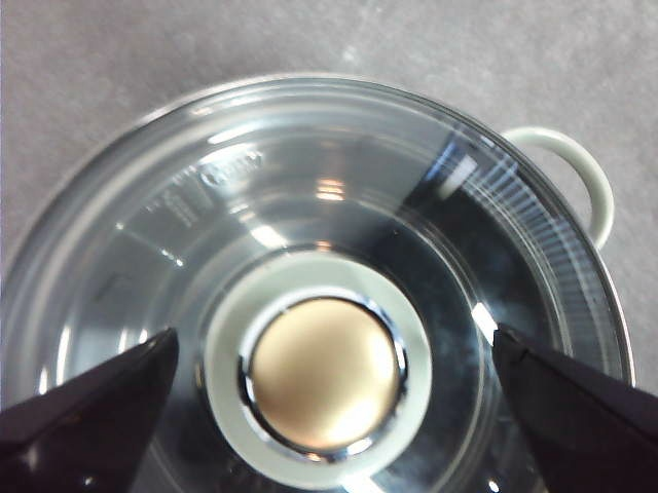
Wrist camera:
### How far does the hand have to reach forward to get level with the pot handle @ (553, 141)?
120mm.

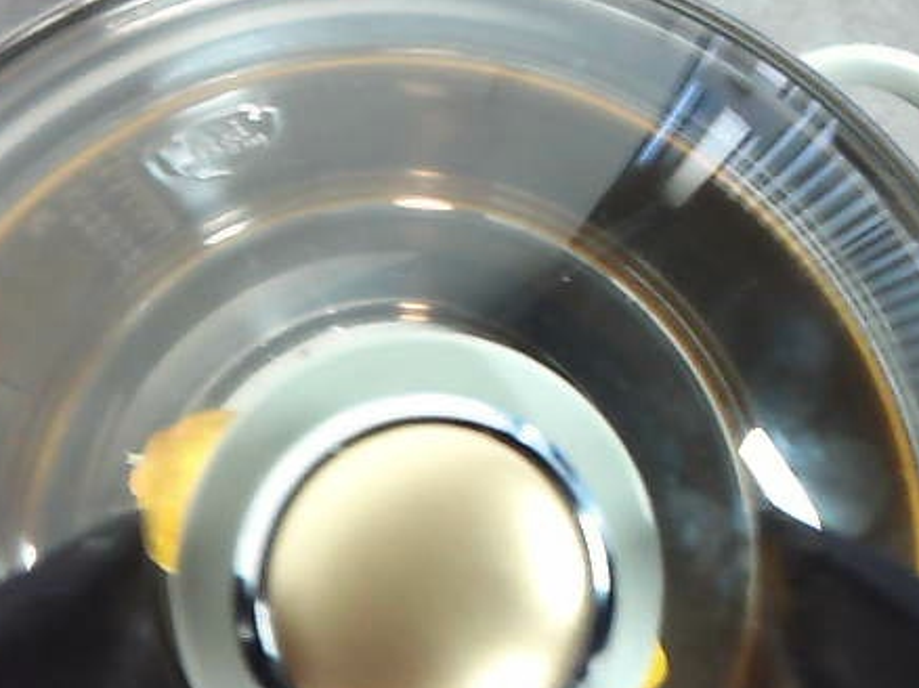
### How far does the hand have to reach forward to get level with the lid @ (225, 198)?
80mm.

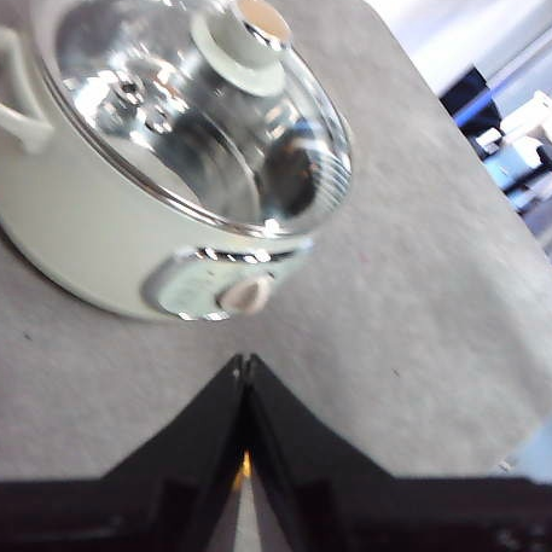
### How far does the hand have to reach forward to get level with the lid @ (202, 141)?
376mm.

